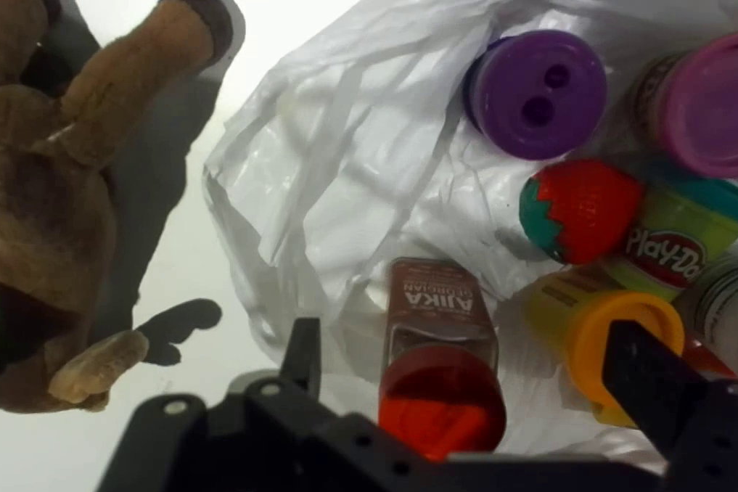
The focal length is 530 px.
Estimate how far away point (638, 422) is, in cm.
14.0
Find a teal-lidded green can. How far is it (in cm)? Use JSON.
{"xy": [697, 226], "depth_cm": 21.5}
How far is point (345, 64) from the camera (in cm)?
19.9
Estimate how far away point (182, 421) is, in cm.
10.2
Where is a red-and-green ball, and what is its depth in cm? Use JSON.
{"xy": [597, 207], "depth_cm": 21.9}
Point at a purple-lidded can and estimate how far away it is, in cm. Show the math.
Location: (576, 112)
Edge pixels: (527, 32), (545, 159)
Span in pixels = √((545 - 527)² + (159 - 32)²) = 128 px
True span ≈ 4.5 cm
Distance = focal length · true span / span in pixels = 530 · 4.5 / 128 = 18.6 cm
